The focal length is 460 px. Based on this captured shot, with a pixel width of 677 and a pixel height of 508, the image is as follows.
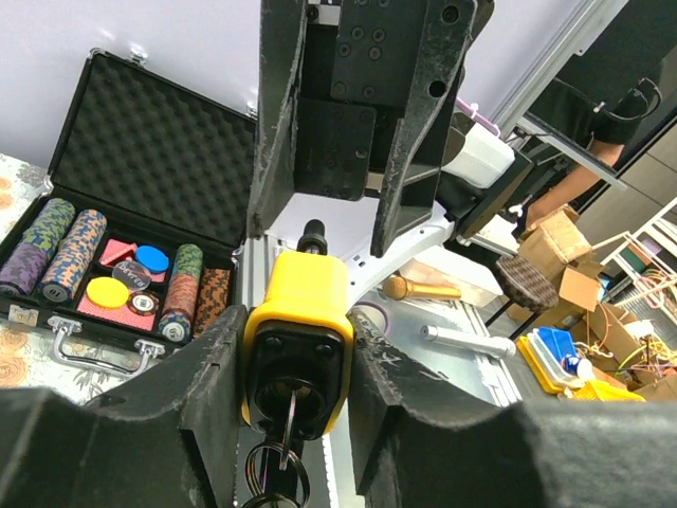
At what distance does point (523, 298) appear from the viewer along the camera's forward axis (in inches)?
69.67

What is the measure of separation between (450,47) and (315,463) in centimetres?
50.0

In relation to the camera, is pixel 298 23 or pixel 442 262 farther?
pixel 442 262

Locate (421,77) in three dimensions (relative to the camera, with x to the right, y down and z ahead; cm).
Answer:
(3.5, -7.6, 20.0)

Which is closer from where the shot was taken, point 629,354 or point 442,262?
point 442,262

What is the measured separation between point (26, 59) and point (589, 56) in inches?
36.53

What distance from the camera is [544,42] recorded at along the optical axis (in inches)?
29.01

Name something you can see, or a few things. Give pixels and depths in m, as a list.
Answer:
- yellow lock (296, 329): 0.112 m
- key (292, 406): 0.111 m

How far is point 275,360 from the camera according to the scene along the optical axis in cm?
11.3

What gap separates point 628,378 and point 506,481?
3643 mm

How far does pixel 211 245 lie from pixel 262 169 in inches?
21.68

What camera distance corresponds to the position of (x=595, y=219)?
4.324 metres

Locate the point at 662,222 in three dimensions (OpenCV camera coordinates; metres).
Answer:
(2.565, -0.248, 3.815)

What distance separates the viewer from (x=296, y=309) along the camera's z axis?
11.4cm

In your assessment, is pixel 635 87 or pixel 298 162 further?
pixel 635 87

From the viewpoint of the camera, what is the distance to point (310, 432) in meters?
0.116

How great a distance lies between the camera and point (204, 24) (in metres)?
0.639

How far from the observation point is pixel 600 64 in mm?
842
